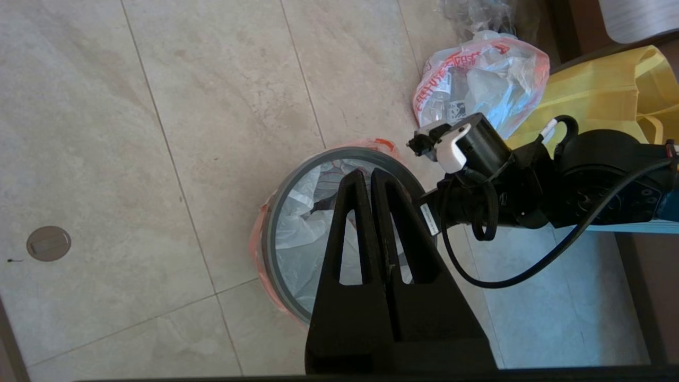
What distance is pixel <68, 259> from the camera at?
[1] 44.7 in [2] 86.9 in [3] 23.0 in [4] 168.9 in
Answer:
3
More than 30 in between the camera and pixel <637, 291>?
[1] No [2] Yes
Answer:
2
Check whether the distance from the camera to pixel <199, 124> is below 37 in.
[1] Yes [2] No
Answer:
1
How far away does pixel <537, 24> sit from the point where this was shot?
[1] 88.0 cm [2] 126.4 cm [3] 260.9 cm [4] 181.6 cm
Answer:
1
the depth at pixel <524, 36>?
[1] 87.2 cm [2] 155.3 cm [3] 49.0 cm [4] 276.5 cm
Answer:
1
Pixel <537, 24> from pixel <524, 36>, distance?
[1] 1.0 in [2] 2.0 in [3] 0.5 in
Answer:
2
